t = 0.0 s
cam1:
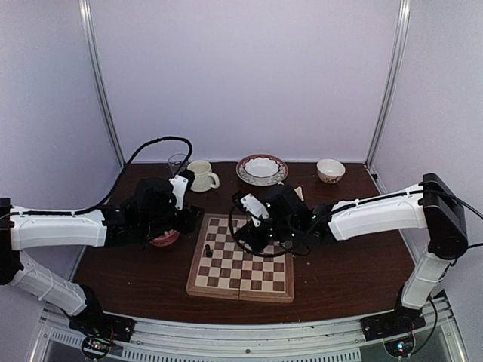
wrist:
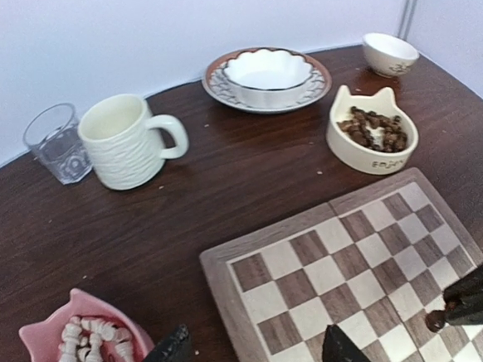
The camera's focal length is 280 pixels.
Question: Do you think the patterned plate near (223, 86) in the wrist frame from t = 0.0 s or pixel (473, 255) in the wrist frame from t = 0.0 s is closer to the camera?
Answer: pixel (473, 255) in the wrist frame from t = 0.0 s

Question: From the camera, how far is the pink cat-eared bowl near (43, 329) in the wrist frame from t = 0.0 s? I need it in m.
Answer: 0.191

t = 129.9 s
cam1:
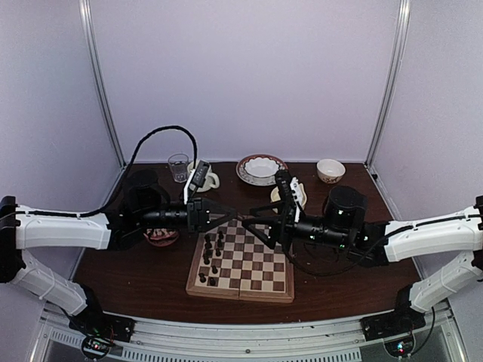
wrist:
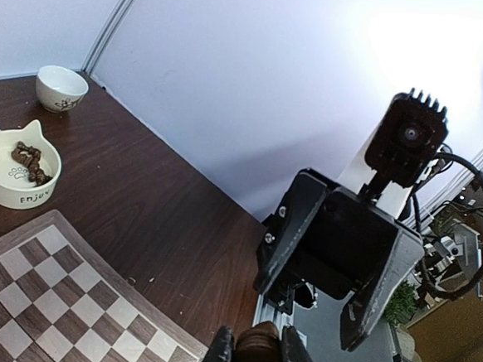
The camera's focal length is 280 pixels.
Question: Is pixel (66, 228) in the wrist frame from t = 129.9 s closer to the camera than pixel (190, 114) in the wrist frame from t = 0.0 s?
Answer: Yes

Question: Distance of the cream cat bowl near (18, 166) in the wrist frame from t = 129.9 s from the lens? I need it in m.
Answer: 0.326

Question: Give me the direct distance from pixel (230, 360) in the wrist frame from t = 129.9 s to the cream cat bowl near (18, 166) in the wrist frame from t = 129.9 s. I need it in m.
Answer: 0.425

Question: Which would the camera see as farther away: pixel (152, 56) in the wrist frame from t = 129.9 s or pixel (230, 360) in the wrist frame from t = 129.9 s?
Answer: pixel (152, 56) in the wrist frame from t = 129.9 s

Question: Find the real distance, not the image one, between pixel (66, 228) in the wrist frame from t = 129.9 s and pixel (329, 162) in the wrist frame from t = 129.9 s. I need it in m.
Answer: 0.601

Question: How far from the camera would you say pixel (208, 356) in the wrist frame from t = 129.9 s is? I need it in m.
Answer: 0.069

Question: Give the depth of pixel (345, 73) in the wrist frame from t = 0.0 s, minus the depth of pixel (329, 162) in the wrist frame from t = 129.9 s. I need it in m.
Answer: -0.189

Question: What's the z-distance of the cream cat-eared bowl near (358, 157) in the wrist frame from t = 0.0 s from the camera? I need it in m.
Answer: 0.328

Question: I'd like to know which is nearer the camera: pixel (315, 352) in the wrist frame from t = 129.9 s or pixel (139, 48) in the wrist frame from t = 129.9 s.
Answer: pixel (315, 352) in the wrist frame from t = 129.9 s

